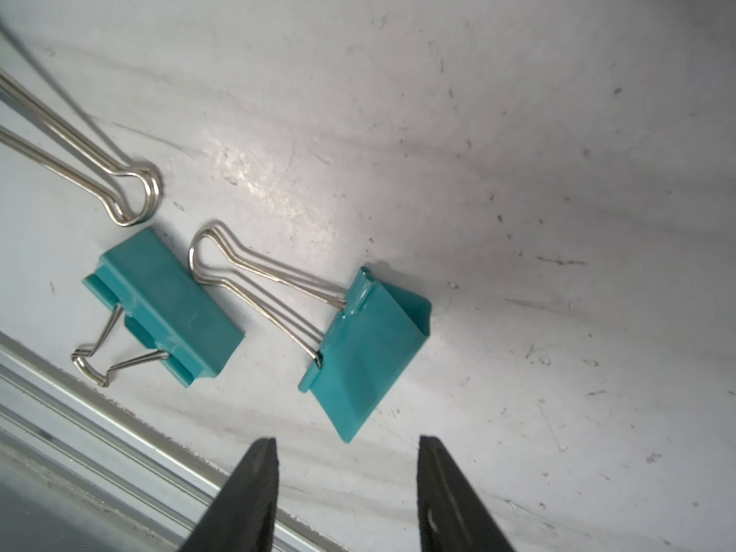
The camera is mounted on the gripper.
**Question:** Does the extended centerline of the gripper come within 0.9 cm of the teal binder clip located at (379,331)?
Options: Yes | No
**Answer:** No

